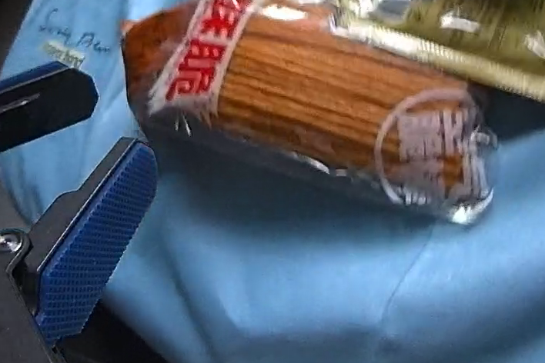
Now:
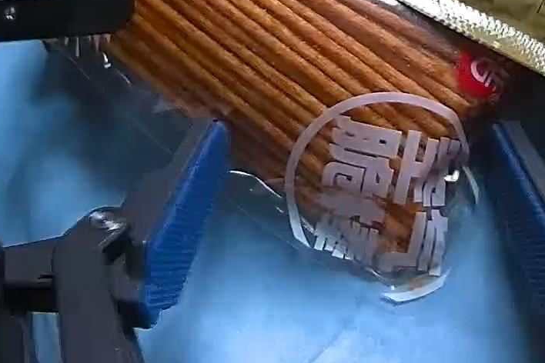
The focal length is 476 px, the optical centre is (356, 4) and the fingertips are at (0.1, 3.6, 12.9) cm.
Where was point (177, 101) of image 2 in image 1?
[280, 141]
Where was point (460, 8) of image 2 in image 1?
[442, 52]
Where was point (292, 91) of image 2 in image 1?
[363, 108]
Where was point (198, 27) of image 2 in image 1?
[285, 88]
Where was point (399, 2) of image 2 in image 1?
[404, 54]
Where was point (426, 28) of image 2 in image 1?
[425, 67]
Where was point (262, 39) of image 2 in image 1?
[331, 83]
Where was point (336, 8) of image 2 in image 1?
[366, 68]
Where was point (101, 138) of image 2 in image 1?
[233, 179]
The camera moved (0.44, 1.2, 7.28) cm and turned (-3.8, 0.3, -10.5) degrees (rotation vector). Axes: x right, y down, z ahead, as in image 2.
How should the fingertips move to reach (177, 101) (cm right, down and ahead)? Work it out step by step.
In image 1: (280, 141)
Lens distortion: large, but it mostly cancels out here
Without the rotation = (280, 141) rotated by (3.8, -0.3, 10.5) degrees = (258, 92)
Shift in x = 258 − 177 = 81 px
Pixels from centre = 258 − 356 = -98 px
Depth = (focal length × move right − pixels from centre × move ahead) / shift = (476 × 0.44 − (-98) × 7.28) / 81 = (209.44 − (-713.44)) / 81 = 922.88 / 81 = 11.4 cm
Right of the camera ≈ -4.6 cm
Down from the camera ≈ 2.5 cm
Offset = (right, down, depth) − fingertips = (-4.6, 2.5, 11.4) − (0.1, 3.6, 12.9) = (-4.7, -1.1, -1.5) cm
Between the fingers? maybe
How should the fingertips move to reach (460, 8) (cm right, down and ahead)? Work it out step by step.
In image 1: (442, 52)
Lens distortion: small
Without the rotation = (442, 52) rotated by (3.8, -0.3, 10.5) degrees = (432, 35)
Shift in x = 432 − 460 = -28 px
Pixels from centre = 432 − 356 = 76 px
Depth = (focal length × move right − pixels from centre × move ahead) / shift = (476 × 0.44 − 76 × 7.28) / (-28) = (209.44 − 553.28) / (-28) = -343.84 / (-28) = 12.3 cm
Right of the camera = (x − centre x) × depth / focal length = (460 − 356) × 12.3 / 476 = 2.7 cm
Down from the camera = (y − centre y) × depth / focal length = (8 − 4) × 12.3 / 476 = 0.1 cm
Offset = (right, down, depth) − fingertips = (2.7, 0.1, 12.3) − (0.1, 3.6, 12.9) = (2.6, -3.5, -0.6) cm
Between the fingers? no
